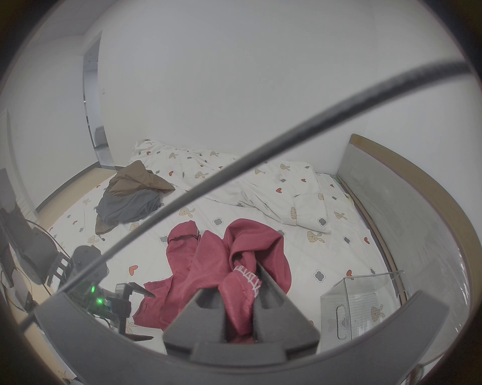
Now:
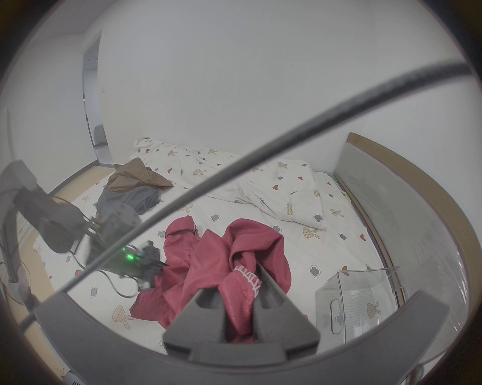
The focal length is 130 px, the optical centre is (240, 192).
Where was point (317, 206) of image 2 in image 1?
[321, 209]
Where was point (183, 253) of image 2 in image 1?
[186, 258]
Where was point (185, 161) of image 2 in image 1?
[187, 163]
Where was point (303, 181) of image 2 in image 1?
[306, 183]
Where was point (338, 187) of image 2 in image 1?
[341, 189]
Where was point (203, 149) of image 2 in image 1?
[205, 151]
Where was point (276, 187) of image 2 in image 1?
[279, 190]
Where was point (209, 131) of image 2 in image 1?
[210, 133]
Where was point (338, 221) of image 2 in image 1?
[342, 224]
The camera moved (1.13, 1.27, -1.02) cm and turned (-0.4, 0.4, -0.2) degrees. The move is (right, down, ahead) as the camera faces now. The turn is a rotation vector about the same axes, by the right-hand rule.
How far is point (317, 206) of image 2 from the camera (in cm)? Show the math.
Match in image 1: (321, 209)
Lens distortion: too large to triangulate
Depth by eye ~ 58.9 cm
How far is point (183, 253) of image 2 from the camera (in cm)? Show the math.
Match in image 1: (186, 258)
Lens distortion: too large to triangulate
Depth by eye ~ 40.7 cm
